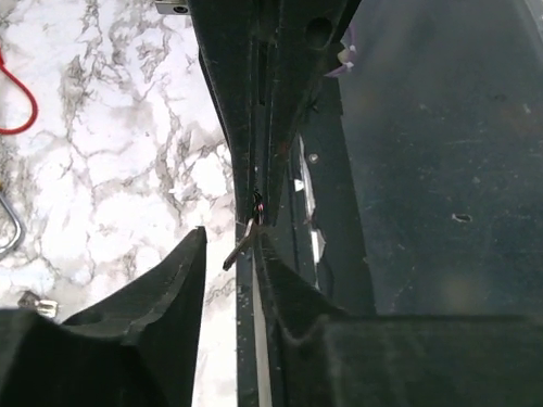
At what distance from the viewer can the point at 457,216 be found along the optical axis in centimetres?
53.9

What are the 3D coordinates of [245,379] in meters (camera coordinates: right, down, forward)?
(-0.025, 0.169, 0.413)

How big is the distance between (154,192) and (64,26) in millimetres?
285

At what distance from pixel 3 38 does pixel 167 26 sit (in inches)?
8.47

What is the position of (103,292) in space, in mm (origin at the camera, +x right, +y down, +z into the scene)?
(-168, 89, 419)

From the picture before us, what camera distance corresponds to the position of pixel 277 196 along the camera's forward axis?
0.158 meters

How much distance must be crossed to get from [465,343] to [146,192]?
0.469 meters

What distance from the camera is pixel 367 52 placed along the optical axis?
63.5 centimetres

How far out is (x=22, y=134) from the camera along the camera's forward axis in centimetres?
47.5

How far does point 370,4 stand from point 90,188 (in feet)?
1.719

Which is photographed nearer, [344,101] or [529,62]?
[344,101]

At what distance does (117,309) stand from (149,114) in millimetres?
475

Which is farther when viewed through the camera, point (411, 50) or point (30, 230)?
point (411, 50)

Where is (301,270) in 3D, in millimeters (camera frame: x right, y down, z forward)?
(32, 73, 469)

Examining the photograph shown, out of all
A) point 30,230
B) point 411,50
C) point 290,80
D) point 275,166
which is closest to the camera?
point 290,80

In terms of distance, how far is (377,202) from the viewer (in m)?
0.525

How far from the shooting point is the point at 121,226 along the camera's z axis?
1.483ft

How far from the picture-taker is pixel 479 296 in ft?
1.630

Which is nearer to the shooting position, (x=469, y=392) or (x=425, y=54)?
(x=469, y=392)

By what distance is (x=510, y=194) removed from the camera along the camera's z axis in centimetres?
56.9

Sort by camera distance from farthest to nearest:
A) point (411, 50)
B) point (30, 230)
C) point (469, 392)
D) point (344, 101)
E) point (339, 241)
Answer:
1. point (411, 50)
2. point (344, 101)
3. point (339, 241)
4. point (30, 230)
5. point (469, 392)

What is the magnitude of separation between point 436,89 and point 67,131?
0.508 meters

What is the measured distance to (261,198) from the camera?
0.161m
